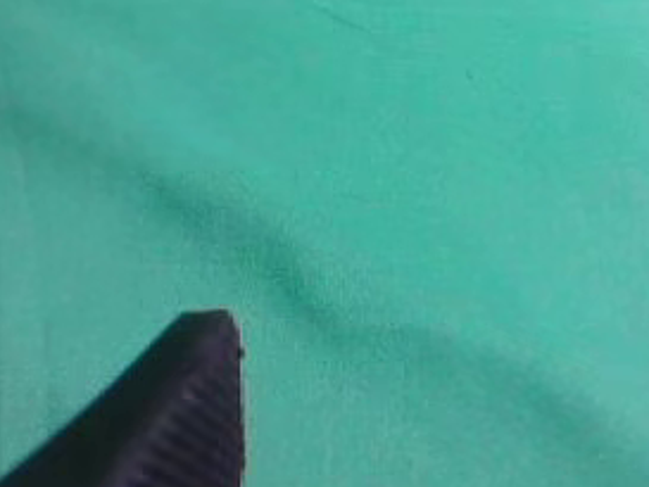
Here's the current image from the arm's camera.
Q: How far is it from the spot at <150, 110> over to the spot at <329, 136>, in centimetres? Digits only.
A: 4.6
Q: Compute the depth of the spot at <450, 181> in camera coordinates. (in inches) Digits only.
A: 11.1
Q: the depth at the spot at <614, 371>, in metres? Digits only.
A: 0.243
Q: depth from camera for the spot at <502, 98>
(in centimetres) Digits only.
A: 30.4
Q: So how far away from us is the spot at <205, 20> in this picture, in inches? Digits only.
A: 12.9
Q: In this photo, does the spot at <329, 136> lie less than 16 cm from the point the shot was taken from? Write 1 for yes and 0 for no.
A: 0
